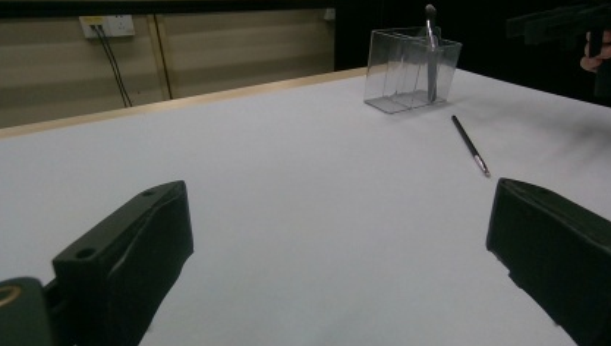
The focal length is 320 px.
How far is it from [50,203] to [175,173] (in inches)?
3.86

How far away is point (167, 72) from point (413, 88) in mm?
1276

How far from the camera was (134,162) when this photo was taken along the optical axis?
1.036 ft

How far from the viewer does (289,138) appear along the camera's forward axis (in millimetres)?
369

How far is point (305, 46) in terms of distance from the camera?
5.770ft

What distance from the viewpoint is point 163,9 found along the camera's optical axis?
3.150 feet

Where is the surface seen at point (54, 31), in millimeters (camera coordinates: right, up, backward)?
(-876, 494, -1108)

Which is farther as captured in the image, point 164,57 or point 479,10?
point 164,57

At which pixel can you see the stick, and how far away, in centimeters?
(469, 145), 36.3 centimeters

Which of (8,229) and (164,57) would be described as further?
(164,57)

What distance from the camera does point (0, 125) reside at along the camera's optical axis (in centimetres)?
114.0

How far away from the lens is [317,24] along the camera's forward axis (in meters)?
1.741

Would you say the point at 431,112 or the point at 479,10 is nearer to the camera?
the point at 431,112

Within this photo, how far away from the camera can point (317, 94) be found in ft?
1.604

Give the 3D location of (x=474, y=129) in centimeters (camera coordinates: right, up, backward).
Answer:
(21.8, 5.6, -40.9)

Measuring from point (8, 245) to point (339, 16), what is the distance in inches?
55.59

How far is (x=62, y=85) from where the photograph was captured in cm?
118.9

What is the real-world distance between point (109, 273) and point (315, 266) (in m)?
0.170
